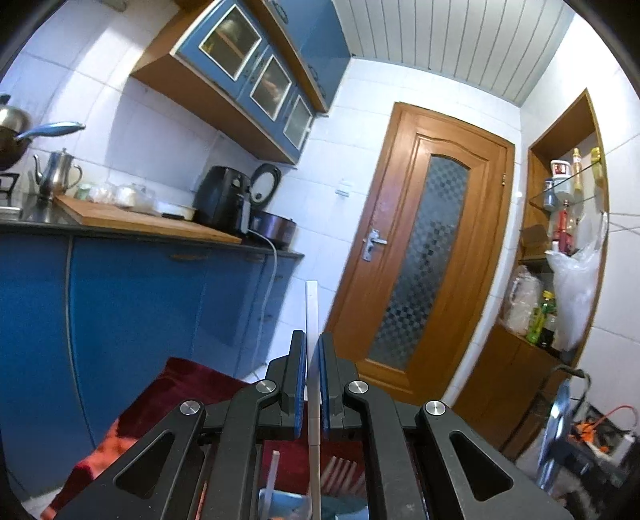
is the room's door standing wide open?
no, it's shut.
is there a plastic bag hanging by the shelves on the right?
yes, a whitish plastic bag is hanging there.
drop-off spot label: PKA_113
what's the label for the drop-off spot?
PKA_113
Which is nearest the camera out of pixel (488, 396) and the wooden door at (420, 256)? Answer in a sentence.
Of pixel (488, 396) and the wooden door at (420, 256), the shallower in depth is pixel (488, 396).
Estimate depth: pixel (173, 371). I need it in centimetres. Answer in a sentence.
Pixel (173, 371) appears at a camera distance of 35.1 cm.
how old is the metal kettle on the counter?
can't tell from the photo
